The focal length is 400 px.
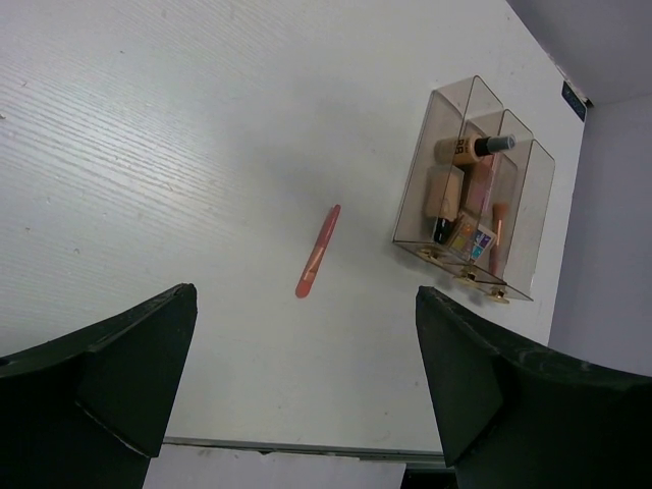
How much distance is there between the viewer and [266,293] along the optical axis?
15.60 inches

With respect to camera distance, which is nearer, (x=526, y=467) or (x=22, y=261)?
(x=526, y=467)

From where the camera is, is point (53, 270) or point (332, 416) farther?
point (332, 416)

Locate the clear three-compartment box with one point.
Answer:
(418, 173)

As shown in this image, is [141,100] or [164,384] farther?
[141,100]

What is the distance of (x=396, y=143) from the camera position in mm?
497

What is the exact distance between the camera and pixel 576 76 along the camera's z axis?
30.97 inches

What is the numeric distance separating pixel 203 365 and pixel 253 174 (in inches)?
7.21

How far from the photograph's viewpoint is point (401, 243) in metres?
0.492

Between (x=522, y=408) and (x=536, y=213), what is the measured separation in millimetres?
619

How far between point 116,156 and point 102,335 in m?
0.266

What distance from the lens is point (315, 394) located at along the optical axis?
433mm

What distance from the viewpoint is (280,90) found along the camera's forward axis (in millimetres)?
401

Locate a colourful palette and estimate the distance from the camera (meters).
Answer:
[471,237], 0.540 meters

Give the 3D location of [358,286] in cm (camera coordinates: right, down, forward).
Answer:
(4.6, 4.4, 46.5)

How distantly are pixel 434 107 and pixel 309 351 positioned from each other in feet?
1.176

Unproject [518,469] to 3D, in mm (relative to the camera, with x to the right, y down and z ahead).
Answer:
(38, 42, 75)

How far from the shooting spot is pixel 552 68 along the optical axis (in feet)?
2.388

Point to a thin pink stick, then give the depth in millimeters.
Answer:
[318,252], 424 millimeters

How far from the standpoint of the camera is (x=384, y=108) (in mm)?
484

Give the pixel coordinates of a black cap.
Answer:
(485, 146)
